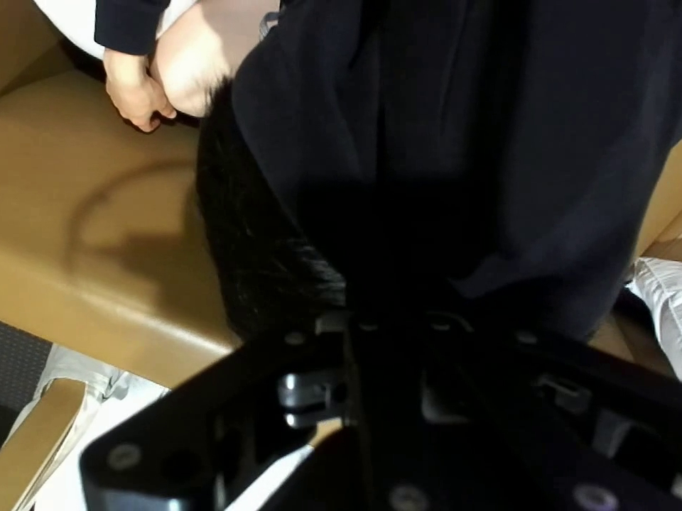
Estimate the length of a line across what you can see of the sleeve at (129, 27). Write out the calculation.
Actual size ≈ 7.3 cm
Edges: (95, 27), (157, 27)
Apparent size = 157 - 95 = 62 px
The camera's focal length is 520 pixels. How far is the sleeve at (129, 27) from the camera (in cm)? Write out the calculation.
Distance = focal length × actual size / apparent size = 520 × 7.3 / 62 = 61.2 cm
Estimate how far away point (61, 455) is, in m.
0.820
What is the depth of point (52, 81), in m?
0.882
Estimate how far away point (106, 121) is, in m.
0.826
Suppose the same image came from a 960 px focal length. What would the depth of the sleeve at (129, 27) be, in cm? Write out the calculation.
Distance = focal length × actual size / apparent size = 960 × 7.3 / 62 = 113.0 cm
